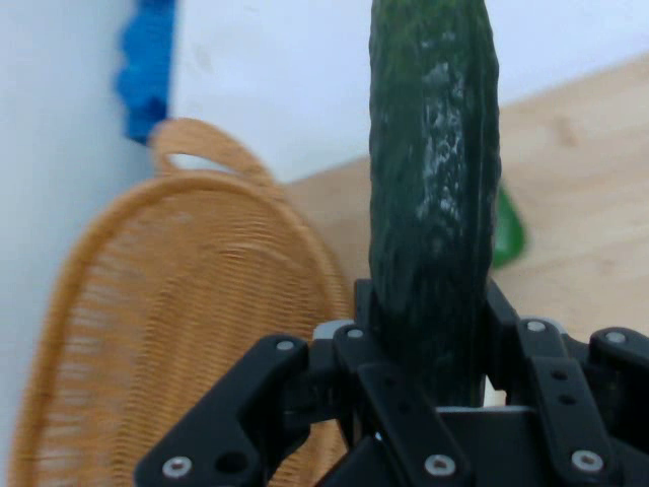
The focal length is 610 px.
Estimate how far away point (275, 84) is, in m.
0.55
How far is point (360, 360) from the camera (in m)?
0.14
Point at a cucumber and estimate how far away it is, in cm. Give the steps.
Location: (433, 61)
Edges: (371, 202), (494, 202)
Apparent size = 494 − 371 = 123 px
Physical size ≈ 3.0 cm
Depth = focal length × physical size / apparent size = 610 × 3.0 / 123 = 14.9 cm
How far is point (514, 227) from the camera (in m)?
0.38
